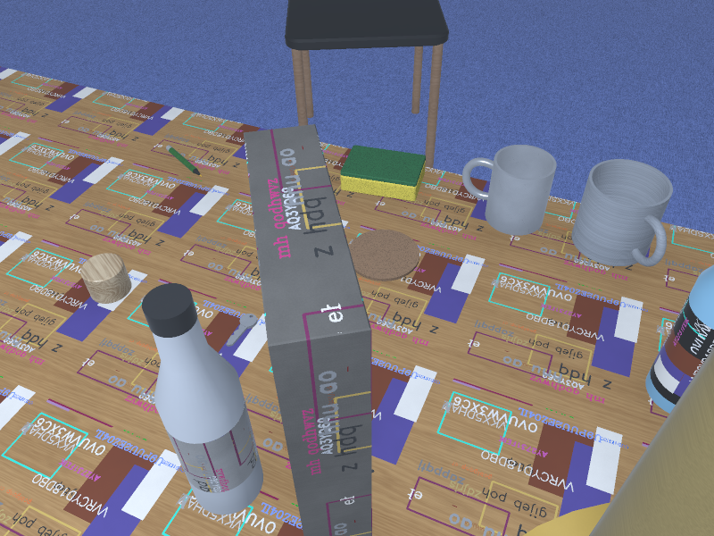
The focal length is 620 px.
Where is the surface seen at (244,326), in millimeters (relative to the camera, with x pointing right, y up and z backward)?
(-119, -62, -660)

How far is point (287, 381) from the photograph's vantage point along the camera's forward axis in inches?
12.40

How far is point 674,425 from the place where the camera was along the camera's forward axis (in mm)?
231

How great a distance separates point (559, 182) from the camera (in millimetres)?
1927

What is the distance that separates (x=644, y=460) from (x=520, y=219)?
1.674ft

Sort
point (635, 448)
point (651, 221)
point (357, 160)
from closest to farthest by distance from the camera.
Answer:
point (635, 448) → point (651, 221) → point (357, 160)

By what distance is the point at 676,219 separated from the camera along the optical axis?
5.884 ft

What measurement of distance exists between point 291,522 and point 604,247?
452 mm

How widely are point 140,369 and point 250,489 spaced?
19.1 cm

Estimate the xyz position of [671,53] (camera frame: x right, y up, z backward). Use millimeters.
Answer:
(1281, 874, -2531)

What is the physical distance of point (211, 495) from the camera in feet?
1.62

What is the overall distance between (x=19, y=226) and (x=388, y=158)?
48.2 cm

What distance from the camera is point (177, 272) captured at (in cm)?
72.4

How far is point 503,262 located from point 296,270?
448 mm

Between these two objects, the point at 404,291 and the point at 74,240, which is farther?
the point at 74,240

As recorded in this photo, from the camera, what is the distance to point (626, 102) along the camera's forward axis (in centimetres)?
226.2

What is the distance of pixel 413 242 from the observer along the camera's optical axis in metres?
0.75

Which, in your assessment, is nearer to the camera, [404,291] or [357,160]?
[404,291]

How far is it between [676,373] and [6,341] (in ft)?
2.17

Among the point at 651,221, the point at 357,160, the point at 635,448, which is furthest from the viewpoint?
the point at 357,160

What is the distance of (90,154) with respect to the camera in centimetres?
90.2

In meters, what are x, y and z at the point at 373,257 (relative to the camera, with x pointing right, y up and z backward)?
(0.019, 0.012, -0.730)

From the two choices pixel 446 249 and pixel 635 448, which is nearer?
pixel 635 448
